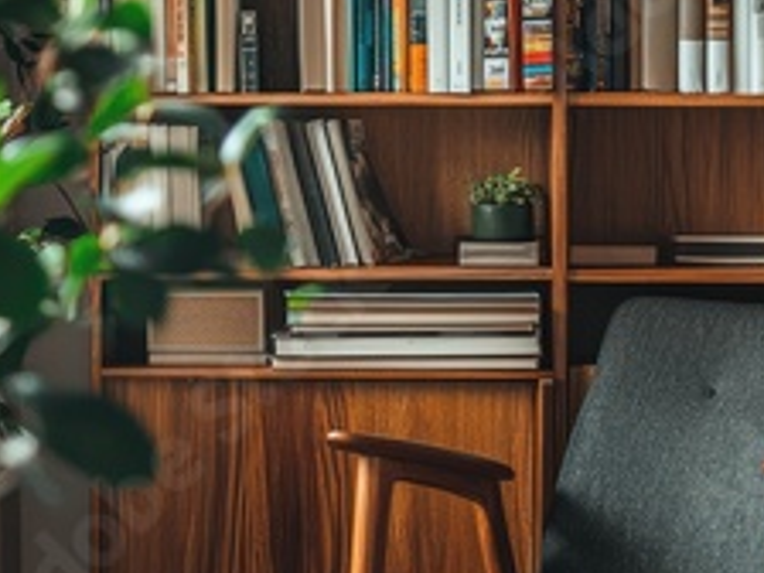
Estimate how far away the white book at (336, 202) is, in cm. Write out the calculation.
Edges: (313, 121), (352, 266)
True span ~ 22.9 cm
Span in the image = sqrt((352 - 313)**2 + (266 - 121)**2) = 150 px
Focal length ~ 2420 px
Depth = focal length * true span / span in the image = 2420 * 22.9 / 150 = 369.5 cm
